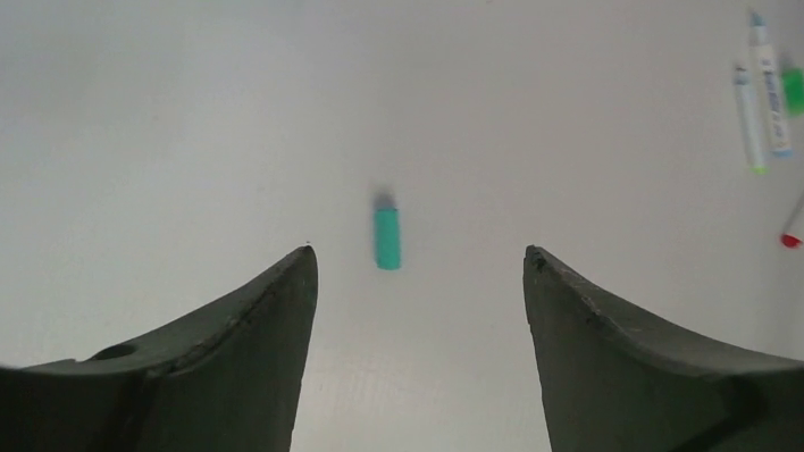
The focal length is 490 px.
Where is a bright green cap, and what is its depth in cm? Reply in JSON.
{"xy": [792, 77], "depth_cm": 36.3}
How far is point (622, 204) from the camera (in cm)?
32.5
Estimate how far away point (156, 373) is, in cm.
6.1
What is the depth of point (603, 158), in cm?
31.1
